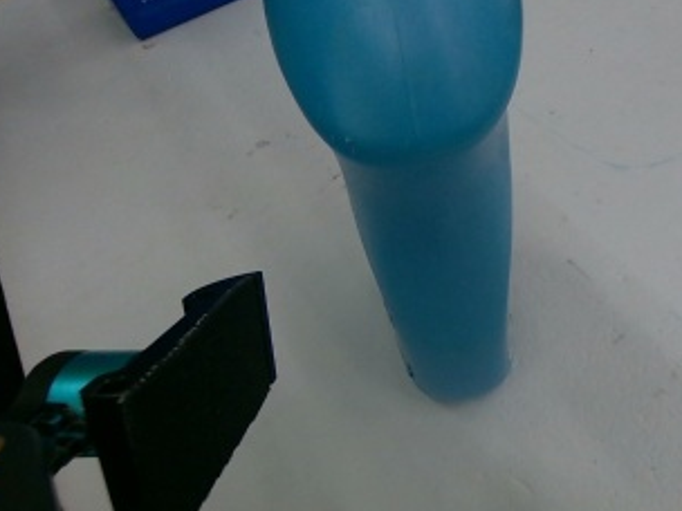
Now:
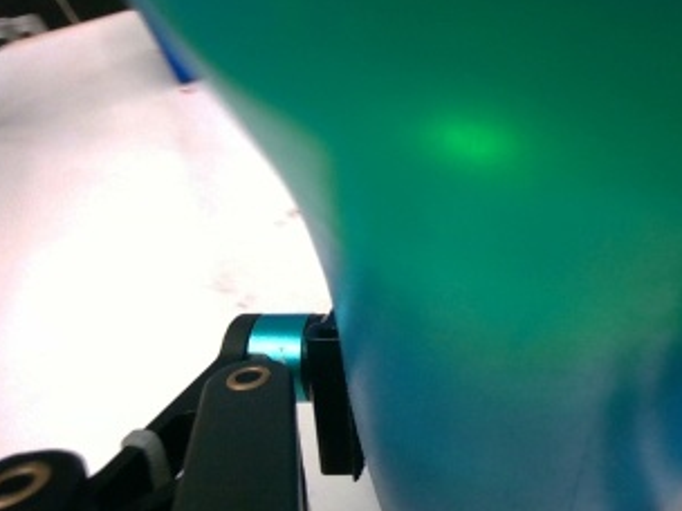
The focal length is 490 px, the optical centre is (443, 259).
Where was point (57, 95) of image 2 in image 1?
[23, 60]
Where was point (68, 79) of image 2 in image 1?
[28, 43]
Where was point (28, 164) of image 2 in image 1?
[17, 126]
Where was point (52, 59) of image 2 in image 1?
[5, 24]
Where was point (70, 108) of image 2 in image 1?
[40, 72]
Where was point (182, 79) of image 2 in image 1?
[141, 35]
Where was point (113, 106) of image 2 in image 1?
[81, 66]
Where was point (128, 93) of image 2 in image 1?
[92, 52]
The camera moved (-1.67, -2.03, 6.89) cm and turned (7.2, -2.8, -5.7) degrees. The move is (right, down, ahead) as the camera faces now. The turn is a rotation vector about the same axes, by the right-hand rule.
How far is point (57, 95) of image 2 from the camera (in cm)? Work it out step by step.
Match in image 1: (23, 60)
Lens distortion: small
Corrected for the turn = (23, 60) rotated by (-7.2, 2.8, 5.7) degrees = (97, 99)
Shift in x = 97 - 57 = 40 px
Pixels from centre = 97 - 443 = -346 px
Depth = (focal length * move right - pixels from centre * move ahead) / shift = (490 * (-1.67) - (-346) * 6.89) / 40 = (-818.3 - (-2383.94)) / 40 = 1565.64 / 40 = 39.1 cm
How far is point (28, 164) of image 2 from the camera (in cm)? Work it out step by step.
Match in image 1: (17, 126)
Lens distortion: small
Corrected for the turn = (17, 126) rotated by (-7.2, 2.8, 5.7) degrees = (80, 157)
Shift in x = 80 - 28 = 52 px
Pixels from centre = 80 - 443 = -363 px
Depth = (focal length * move right - pixels from centre * move ahead) / shift = (490 * (-1.67) - (-363) * 6.89) / 52 = (-818.3 - (-2501.07)) / 52 = 1682.77 / 52 = 32.4 cm
